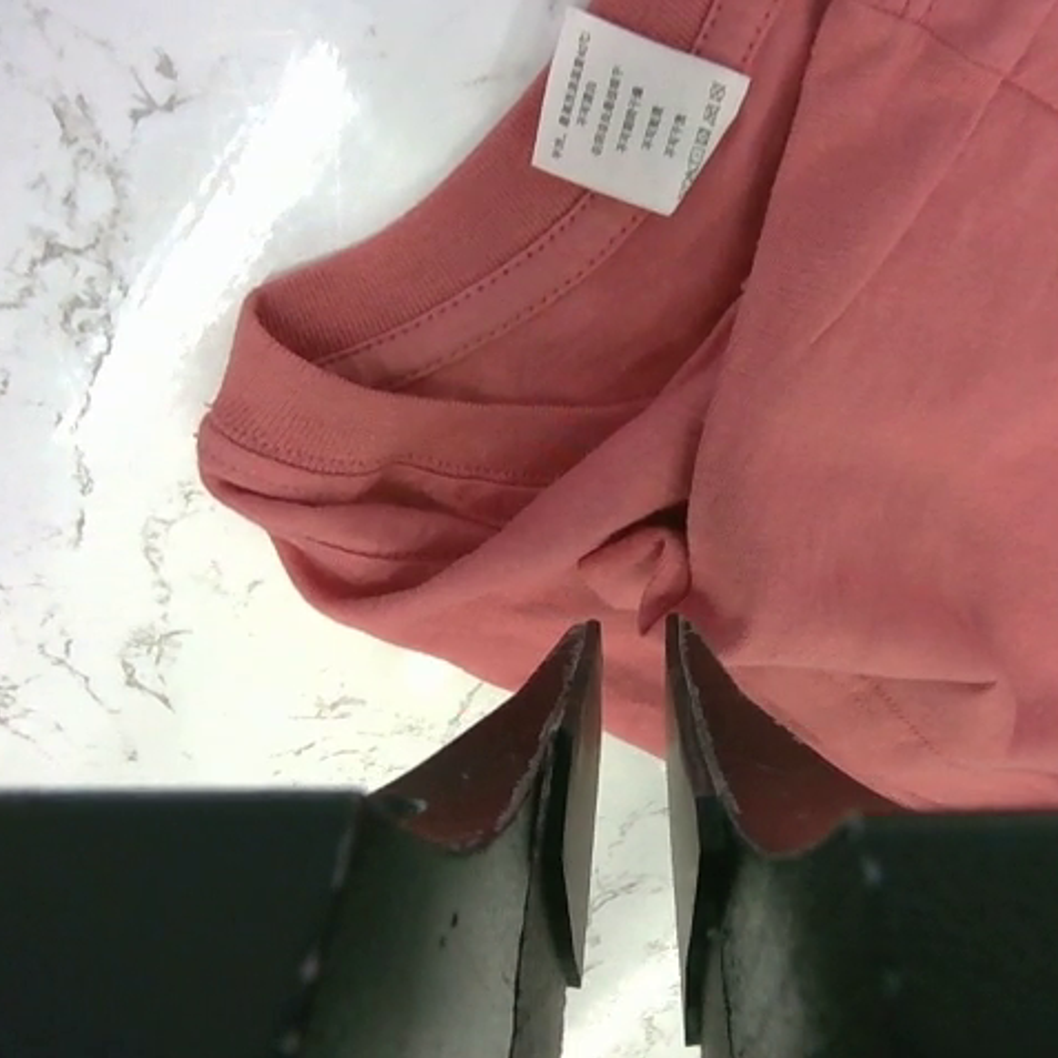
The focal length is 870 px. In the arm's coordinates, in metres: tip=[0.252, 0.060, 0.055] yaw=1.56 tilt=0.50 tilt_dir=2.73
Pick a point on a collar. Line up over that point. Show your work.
Collar: at (393, 333)
Where the gripper would land: (603, 580)
Error right in the picture ≈ -0.036 m
Error up in the picture ≈ 0.047 m
Picture right, in the arm's axes = (cos(yaw), sin(yaw)) = (cos(1.56), sin(1.56)) = (0.011, 1.000)
Picture up, in the arm's axes = (-sin(yaw), cos(yaw)) = (-1.000, 0.011)
Move = error right × picture right + error up × picture up = -0.036 × (0.011, 1.000) + 0.047 × (-1.000, 0.011) = (-0.047, -0.035) m
New position = tip + move = (0.252, 0.060) + (-0.047, -0.035) = (0.205, 0.025) m
Distance to move = √((-0.047)² + (-0.035)²) = 0.059 m
Lined up before the move (within 0.02 m)? 0.059 ≥ 0.02, so no
